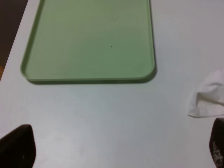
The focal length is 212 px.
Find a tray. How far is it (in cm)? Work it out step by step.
Pixel: (88, 42)
Opposite edges: (28, 42), (153, 42)
Size in the image = 153 - 28 = 125 px
Actual size ~ 24.3 cm
Distance = focal length * actual size / size in the image = 212 * 24.3 / 125 = 41.2 cm
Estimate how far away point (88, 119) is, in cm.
34.6
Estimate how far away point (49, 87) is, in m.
0.378
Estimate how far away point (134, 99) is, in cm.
35.9
